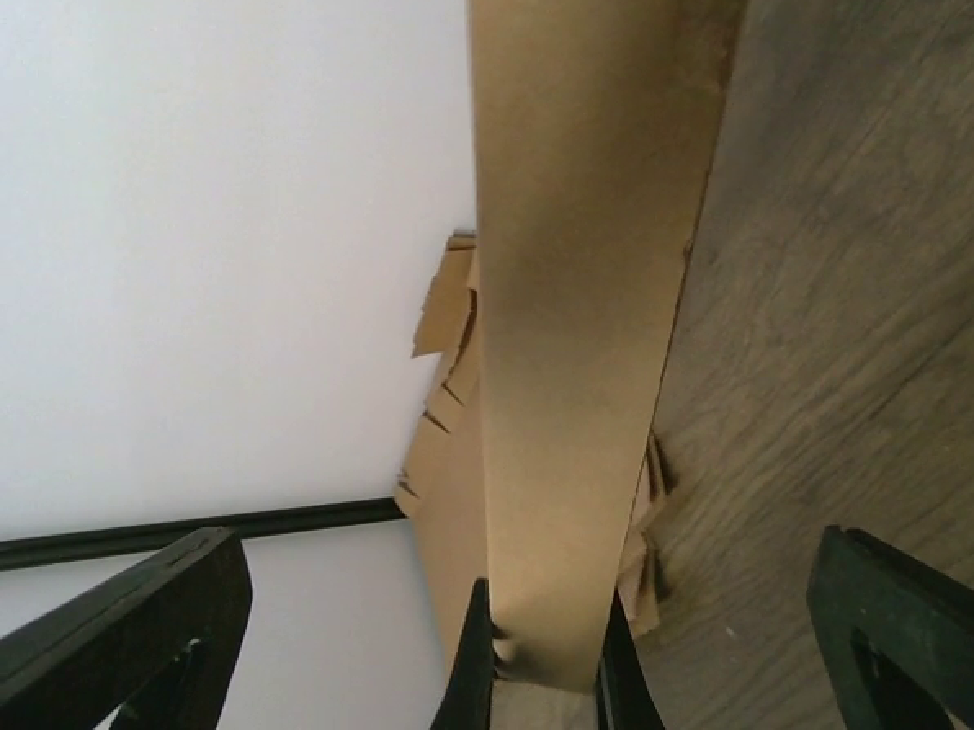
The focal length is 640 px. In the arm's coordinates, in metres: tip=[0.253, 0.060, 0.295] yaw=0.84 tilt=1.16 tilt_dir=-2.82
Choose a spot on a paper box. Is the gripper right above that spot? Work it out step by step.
Paper box: at (589, 271)
Going straight down, the gripper lands: right of the image
Error right in the image: about 0.007 m (measured in the arm's xy plane; from this camera angle, the point appears left of the landing spot)
Error up in the image: about 0.044 m
Image right, in the arm's axes = (cos(yaw), sin(yaw)) = (cos(0.84), sin(0.84)) = (0.667, 0.745)
Image up, in the arm's axes = (-sin(yaw), cos(yaw)) = (-0.745, 0.667)
Move = error right * image right + error up * image up = 0.007 * (0.667, 0.745) + 0.044 * (-0.745, 0.667) = (-0.028, 0.035) m
New position = tip + move = (0.253, 0.060) + (-0.028, 0.035) = (0.225, 0.095) m
Length of the move = sqrt((-0.028)^2 + 0.035^2) = 0.045 m
Lined up (within 0.02 m)? 0.045 >= 0.02, so no
